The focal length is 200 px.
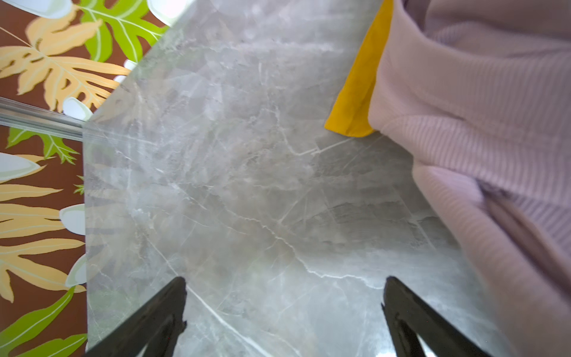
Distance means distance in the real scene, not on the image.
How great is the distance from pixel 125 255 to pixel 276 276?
288 millimetres

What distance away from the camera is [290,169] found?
0.677 feet

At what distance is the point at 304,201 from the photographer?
196 mm

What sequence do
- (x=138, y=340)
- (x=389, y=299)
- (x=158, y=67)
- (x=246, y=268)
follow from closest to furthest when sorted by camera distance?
(x=138, y=340) < (x=389, y=299) < (x=246, y=268) < (x=158, y=67)

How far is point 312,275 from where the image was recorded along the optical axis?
185 mm

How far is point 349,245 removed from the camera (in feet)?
0.567

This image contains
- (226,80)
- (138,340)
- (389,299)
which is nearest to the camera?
(138,340)

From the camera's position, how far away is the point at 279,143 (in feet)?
0.708

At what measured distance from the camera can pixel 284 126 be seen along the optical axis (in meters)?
0.215

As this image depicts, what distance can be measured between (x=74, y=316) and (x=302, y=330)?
50.8 cm

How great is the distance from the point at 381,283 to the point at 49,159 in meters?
0.687

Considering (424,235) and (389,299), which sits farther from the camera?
(424,235)

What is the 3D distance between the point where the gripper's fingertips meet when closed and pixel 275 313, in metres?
0.128

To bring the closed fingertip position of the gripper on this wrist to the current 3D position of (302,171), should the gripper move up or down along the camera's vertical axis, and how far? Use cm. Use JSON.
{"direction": "up", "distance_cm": 5.5}

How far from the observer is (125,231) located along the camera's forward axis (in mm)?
338

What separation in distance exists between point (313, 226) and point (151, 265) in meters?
0.260

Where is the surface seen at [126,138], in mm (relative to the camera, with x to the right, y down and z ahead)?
(-291, -66, 367)

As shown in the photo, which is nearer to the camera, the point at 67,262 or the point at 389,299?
the point at 389,299

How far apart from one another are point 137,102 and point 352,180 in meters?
0.399

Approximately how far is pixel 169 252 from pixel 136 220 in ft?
0.324

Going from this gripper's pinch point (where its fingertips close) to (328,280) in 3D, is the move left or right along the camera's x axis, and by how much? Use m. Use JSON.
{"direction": "right", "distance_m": 0.040}

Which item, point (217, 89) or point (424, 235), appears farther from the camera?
point (217, 89)

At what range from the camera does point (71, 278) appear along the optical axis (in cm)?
41.6

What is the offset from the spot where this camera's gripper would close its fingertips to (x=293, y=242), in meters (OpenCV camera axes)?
(0.010, 0.010, 0.103)

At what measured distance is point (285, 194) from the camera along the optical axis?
206mm

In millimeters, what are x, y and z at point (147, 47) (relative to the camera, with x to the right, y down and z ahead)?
(-272, -240, 395)

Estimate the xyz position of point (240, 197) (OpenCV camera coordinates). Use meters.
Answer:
(-0.051, 0.022, 0.232)
